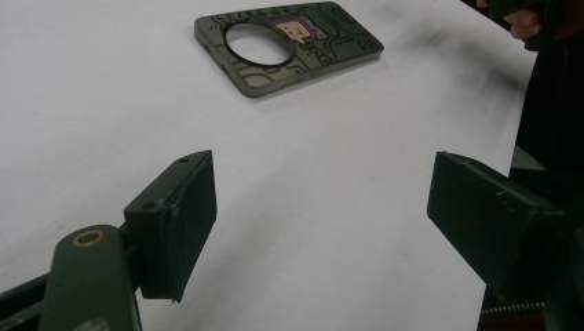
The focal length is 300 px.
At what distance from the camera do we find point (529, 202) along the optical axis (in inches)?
2.61

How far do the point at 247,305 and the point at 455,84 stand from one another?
12.11 inches

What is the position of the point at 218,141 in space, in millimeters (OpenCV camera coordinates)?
(-45, -15, 181)

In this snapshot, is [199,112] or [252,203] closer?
[252,203]

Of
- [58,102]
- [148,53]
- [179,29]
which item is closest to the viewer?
[58,102]

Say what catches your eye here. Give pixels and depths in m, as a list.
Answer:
- phone case (289, 44): 0.244 m

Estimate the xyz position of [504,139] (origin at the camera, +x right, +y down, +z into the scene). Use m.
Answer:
(0.206, -0.025, 0.288)

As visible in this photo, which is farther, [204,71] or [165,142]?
[204,71]

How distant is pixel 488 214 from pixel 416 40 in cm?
33.3

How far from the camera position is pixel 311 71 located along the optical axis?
23.5 centimetres

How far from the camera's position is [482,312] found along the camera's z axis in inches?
7.17

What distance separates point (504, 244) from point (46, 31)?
258 mm

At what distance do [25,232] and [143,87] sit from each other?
3.97 inches

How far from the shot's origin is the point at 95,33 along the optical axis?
0.654 feet

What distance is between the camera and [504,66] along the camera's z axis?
0.388 metres

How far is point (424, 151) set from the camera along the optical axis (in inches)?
9.43

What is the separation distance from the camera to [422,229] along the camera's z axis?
0.192m

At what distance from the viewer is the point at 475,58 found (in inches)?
14.72
